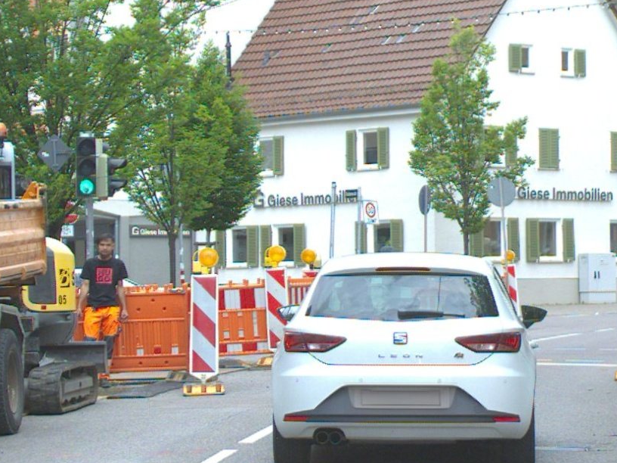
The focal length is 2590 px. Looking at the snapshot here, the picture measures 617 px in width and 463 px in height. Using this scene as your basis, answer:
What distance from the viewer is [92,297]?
24.8m

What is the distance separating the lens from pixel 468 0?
2855 inches

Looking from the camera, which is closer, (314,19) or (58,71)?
(58,71)

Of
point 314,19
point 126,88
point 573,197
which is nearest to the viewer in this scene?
point 126,88

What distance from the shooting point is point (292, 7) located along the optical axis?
78.6 metres

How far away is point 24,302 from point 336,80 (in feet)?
171

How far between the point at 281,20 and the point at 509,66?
1034cm

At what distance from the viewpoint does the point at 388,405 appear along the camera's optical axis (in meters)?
16.2

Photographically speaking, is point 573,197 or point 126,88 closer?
point 126,88

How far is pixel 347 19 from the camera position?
76177 millimetres

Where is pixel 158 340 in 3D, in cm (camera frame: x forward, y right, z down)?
(2962, -171, 123)

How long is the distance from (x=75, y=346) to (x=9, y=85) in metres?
16.1

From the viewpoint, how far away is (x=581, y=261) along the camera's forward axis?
71.9m

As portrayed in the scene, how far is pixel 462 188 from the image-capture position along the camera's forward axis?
217ft

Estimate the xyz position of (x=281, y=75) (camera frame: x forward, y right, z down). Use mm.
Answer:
(76202, -796, -4549)

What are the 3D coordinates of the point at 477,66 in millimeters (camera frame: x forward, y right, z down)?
(66689, 4349, -4222)

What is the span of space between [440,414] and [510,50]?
50.6 meters

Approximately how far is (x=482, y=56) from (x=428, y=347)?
50.7 m

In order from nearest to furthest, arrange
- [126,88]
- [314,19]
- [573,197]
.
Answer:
[126,88]
[573,197]
[314,19]

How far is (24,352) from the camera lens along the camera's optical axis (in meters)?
21.0

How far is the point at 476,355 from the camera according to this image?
52.8ft

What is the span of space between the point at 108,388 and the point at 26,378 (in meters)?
4.58
